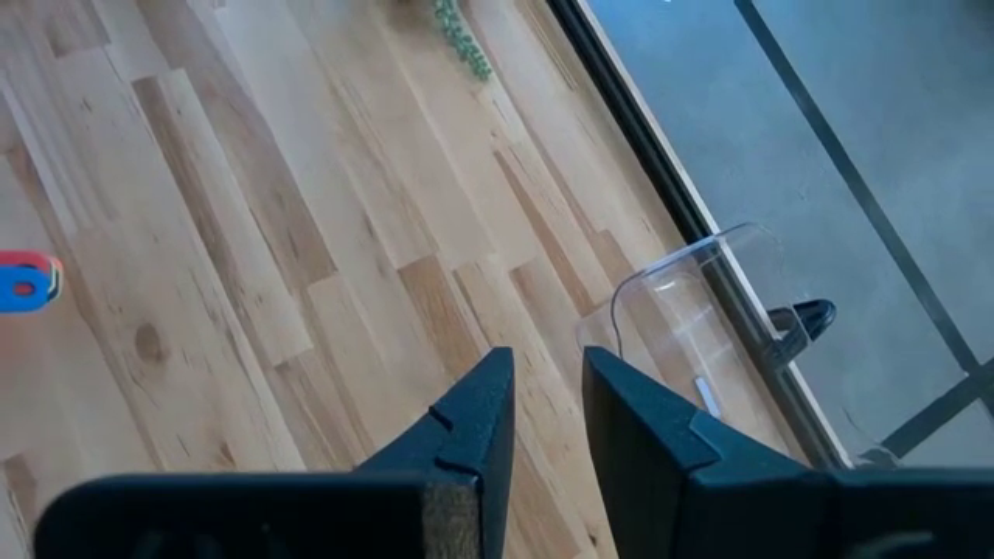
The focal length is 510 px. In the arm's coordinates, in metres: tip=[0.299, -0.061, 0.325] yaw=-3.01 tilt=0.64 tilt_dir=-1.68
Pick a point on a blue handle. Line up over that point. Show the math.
Blue handle: at (16, 277)
Where the gripper would land: (449, 403)
Error right in the image ≈ -0.292 m
Error up in the image ≈ 0.076 m
Image right, in the arm's axes = (cos(yaw), sin(yaw)) = (cos(-3.01), sin(-3.01)) = (-0.991, -0.131)
Image up, in the arm's axes = (-sin(yaw), cos(yaw)) = (0.131, -0.991)
Move = error right * image right + error up * image up = -0.292 * (-0.991, -0.131) + 0.076 * (0.131, -0.991) = (0.299, -0.037) m
Goal = tip + move = (0.299, -0.061) + (0.299, -0.037) = (0.598, -0.098) m
Distance to move = sqrt(0.299^2 + (-0.037)^2) = 0.301 m
Lined up before the move (within 0.02 m)? 0.301 >= 0.02, so no
